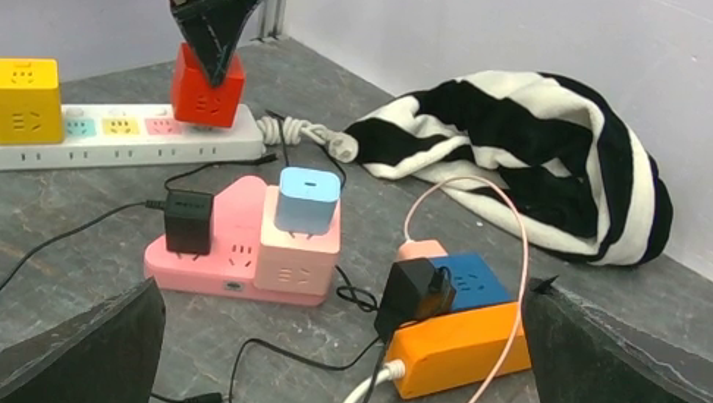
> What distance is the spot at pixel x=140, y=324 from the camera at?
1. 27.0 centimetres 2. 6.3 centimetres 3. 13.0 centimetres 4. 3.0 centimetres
3
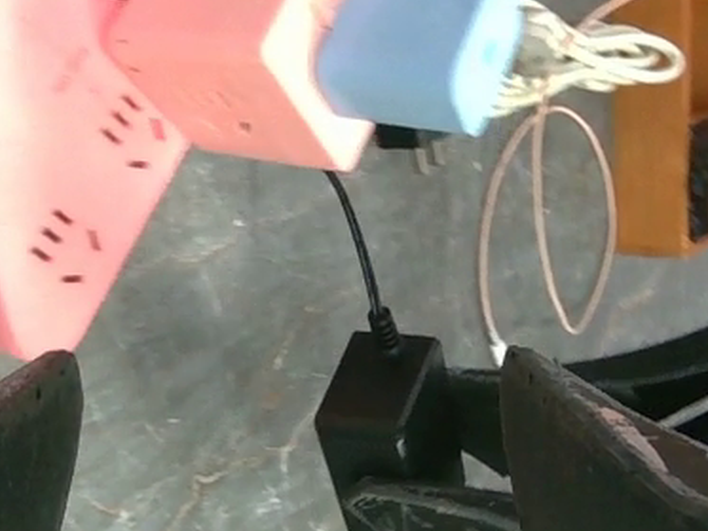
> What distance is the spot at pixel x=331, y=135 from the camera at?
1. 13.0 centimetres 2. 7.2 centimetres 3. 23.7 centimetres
3
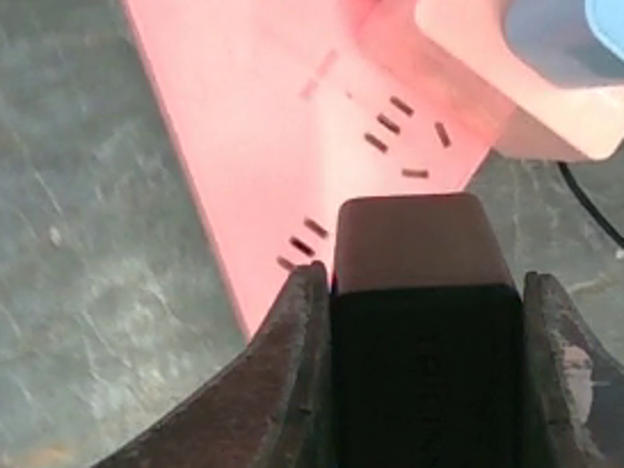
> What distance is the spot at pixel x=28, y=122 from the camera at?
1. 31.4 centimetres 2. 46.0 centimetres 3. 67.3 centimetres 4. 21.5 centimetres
1
